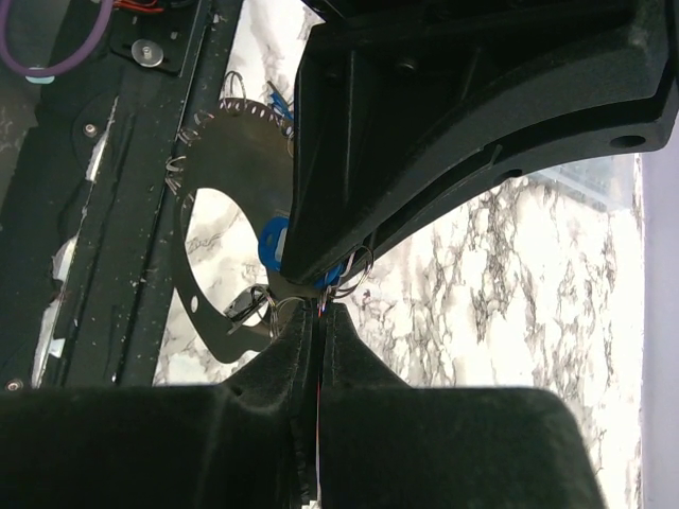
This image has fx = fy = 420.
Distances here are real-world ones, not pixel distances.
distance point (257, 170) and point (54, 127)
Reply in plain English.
Close to 31.0 cm.
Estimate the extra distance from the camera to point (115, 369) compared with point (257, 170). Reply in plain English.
Point (115, 369) is 18.4 cm farther back.
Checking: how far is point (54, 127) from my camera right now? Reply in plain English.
That's 38.8 cm.
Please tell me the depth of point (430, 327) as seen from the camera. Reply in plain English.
Estimated at 51.5 cm.
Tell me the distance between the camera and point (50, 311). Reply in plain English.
About 36.8 cm from the camera.
